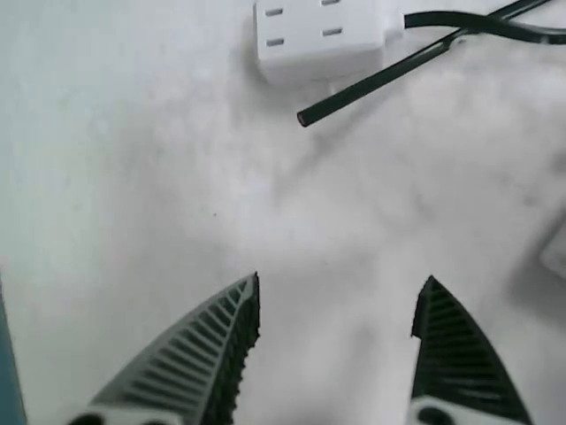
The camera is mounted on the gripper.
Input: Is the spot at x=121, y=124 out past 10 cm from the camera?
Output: Yep.
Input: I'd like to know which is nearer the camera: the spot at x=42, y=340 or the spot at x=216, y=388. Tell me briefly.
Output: The spot at x=216, y=388 is closer to the camera.
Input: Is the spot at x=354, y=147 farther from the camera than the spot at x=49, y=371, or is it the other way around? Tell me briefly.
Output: Farther: the spot at x=49, y=371
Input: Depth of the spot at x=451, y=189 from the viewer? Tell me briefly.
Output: It's roughly 14 cm from the lens.
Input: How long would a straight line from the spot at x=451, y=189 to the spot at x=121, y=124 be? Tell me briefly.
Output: Around 15 cm, point to point.
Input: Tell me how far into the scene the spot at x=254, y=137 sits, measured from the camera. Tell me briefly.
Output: About 17 cm.
